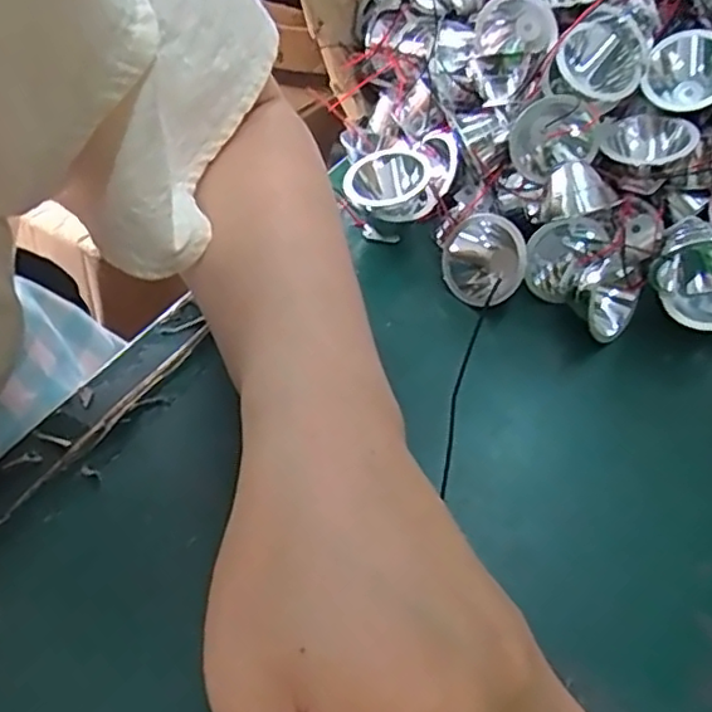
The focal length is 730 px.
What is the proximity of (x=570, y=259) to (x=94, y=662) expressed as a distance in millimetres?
267

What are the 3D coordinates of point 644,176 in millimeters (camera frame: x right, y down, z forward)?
(140, -87, 355)

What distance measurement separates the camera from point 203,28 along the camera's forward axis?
0.244 meters

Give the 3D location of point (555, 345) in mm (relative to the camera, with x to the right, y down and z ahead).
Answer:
(95, -5, 352)

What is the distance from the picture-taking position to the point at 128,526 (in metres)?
0.265

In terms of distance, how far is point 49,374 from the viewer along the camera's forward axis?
317mm

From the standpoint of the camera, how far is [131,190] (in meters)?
0.220

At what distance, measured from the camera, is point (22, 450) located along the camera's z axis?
28.1 centimetres

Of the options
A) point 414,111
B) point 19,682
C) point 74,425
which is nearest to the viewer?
point 19,682

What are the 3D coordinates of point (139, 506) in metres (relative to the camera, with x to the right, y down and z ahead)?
(-0.081, 0.055, 0.271)

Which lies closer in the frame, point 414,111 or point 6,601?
point 6,601

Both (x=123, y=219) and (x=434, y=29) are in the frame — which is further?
(x=434, y=29)

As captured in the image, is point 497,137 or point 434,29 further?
point 434,29

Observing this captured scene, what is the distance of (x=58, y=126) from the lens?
0.646 feet

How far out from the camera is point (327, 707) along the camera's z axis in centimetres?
14.5

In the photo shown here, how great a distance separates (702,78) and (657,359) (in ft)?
0.478

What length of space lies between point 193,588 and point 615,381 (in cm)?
21.0

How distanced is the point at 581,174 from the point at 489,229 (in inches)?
1.96

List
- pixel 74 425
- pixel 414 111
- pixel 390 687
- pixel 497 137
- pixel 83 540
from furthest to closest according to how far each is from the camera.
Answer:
pixel 414 111 → pixel 497 137 → pixel 74 425 → pixel 83 540 → pixel 390 687

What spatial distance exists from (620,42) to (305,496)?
30.3cm

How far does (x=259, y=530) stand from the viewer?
16.2 centimetres

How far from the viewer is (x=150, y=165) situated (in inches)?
8.36

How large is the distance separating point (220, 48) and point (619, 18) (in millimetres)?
209
